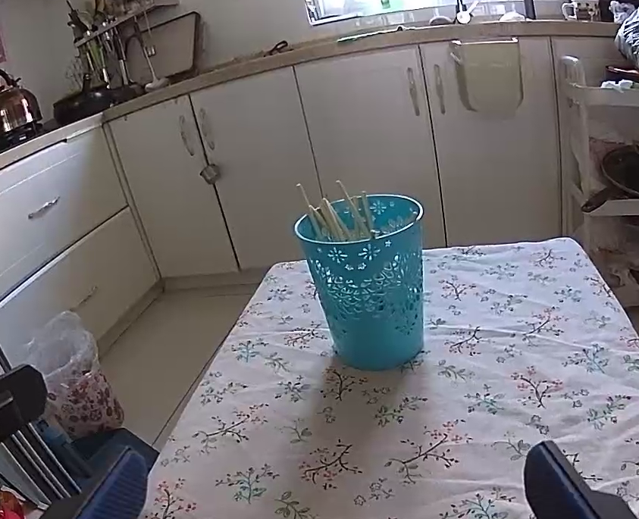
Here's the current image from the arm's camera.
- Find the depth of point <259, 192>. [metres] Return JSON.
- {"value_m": 1.53}
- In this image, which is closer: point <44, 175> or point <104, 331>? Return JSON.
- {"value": "point <44, 175>"}
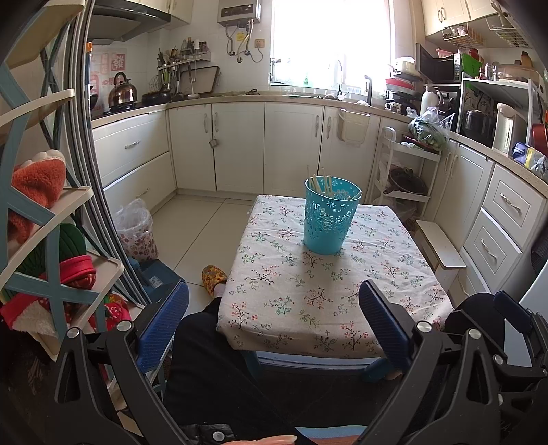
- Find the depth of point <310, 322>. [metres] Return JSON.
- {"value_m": 0.34}
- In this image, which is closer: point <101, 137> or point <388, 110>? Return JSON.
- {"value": "point <101, 137>"}
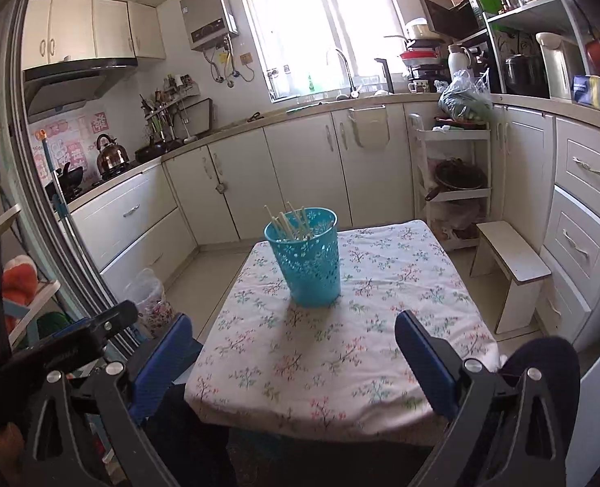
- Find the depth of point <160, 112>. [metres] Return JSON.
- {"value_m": 1.62}
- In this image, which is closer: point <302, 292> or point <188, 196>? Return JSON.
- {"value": "point <302, 292>"}
